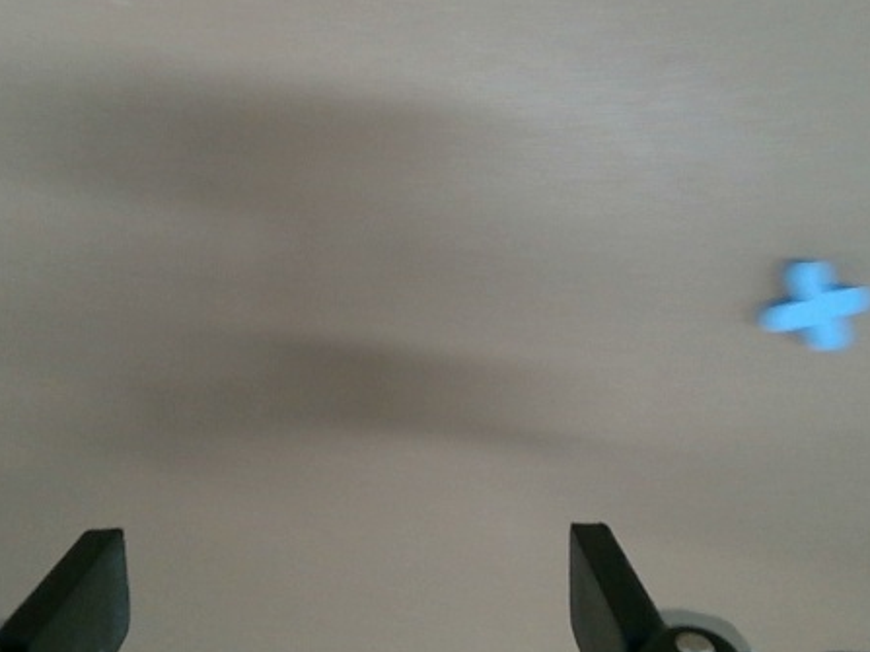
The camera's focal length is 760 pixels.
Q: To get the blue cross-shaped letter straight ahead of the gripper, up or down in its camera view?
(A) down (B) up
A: (B) up
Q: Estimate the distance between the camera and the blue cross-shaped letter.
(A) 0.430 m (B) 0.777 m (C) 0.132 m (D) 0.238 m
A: (D) 0.238 m
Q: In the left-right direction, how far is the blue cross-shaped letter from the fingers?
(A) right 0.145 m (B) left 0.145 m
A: (A) right 0.145 m
